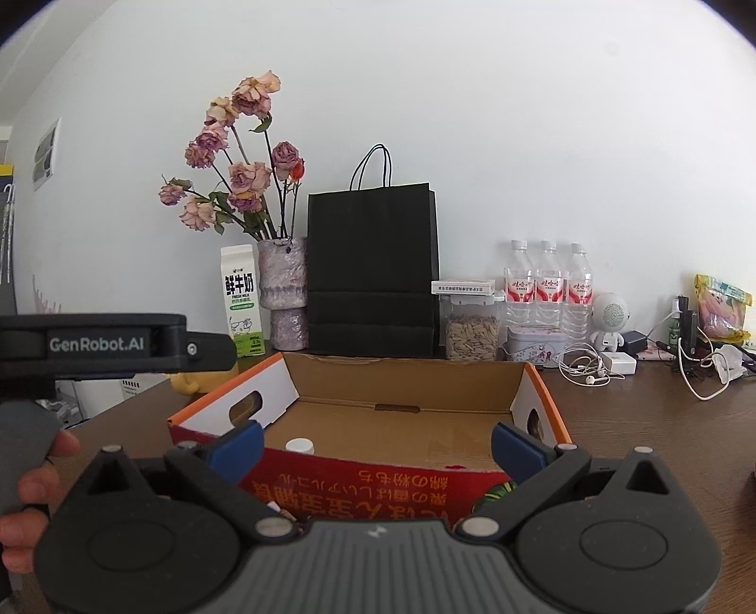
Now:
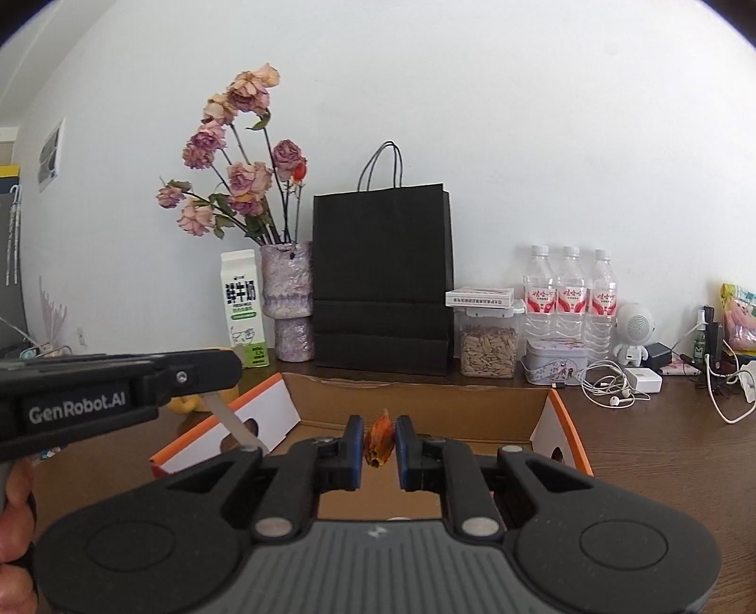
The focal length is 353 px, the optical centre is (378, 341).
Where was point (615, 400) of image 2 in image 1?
[591, 379]
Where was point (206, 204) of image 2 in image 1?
[207, 201]
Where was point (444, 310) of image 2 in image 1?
[430, 299]
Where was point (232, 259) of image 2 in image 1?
[231, 253]
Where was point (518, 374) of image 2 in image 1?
[499, 358]
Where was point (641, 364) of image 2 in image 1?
[617, 349]
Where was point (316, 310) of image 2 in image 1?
[310, 301]
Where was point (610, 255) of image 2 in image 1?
[586, 248]
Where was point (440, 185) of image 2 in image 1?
[426, 185]
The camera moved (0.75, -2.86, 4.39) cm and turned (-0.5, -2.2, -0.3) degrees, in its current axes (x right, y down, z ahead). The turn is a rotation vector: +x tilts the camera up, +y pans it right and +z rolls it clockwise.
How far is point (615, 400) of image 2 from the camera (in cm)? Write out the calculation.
Match in image 1: (591, 379)
Lens distortion: too large to triangulate
Depth by eye: about 42.0 cm
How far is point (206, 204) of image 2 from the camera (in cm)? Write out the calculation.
Match in image 1: (207, 201)
Lens distortion: too large to triangulate
Depth by eye: about 57.5 cm
